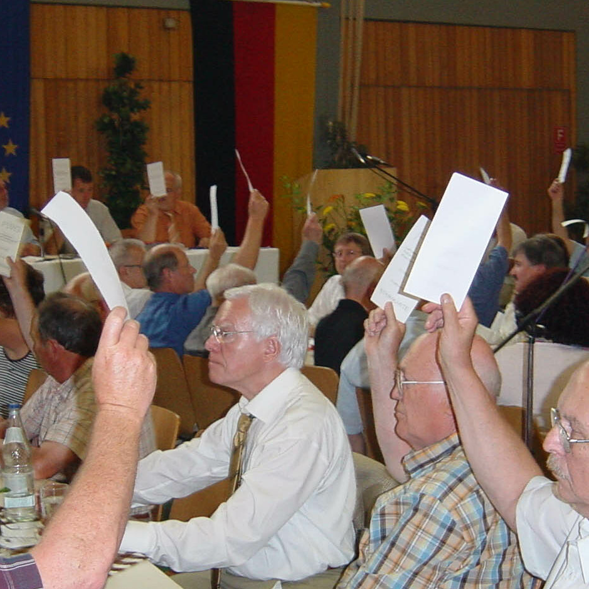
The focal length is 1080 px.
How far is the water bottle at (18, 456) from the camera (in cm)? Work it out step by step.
Edges: (16, 404), (18, 522)
True span ≈ 32.3 cm
Span in the image = √((18 − 16)² + (522 − 404)²) = 118 px
Depth = focal length × true span / span in the image = 1080 × 32.3 / 118 = 295.6 cm
